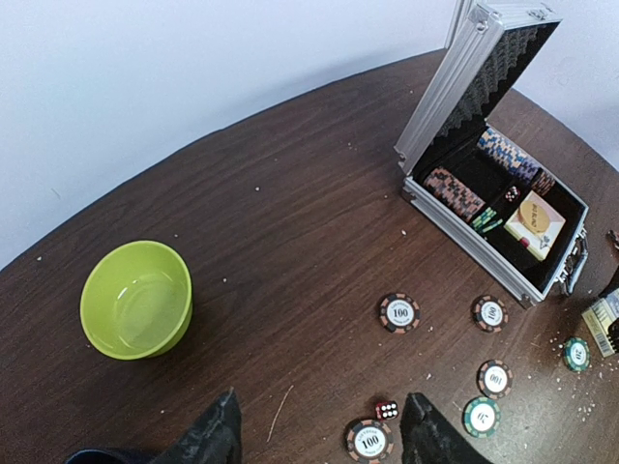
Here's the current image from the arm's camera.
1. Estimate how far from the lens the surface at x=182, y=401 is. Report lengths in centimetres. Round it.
around 25 cm
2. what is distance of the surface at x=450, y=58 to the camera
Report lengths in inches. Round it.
around 9 in
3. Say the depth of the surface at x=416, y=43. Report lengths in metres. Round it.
around 0.61 m
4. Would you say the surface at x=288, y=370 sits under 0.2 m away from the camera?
no
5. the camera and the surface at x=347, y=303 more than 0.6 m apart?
no
